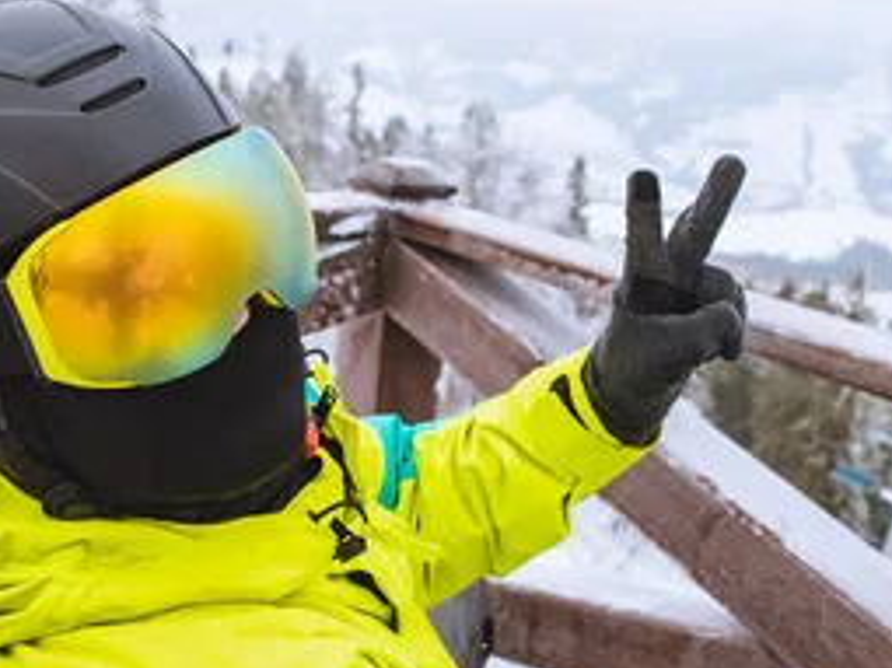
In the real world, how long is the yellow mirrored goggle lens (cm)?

about 17.6 cm

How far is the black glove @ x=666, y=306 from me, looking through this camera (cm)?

about 116.9 cm

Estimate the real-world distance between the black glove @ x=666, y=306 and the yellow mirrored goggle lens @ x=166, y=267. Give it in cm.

about 45.9 cm

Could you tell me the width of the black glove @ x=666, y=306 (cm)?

about 10.2 cm

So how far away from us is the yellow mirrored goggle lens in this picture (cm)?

about 86.4 cm

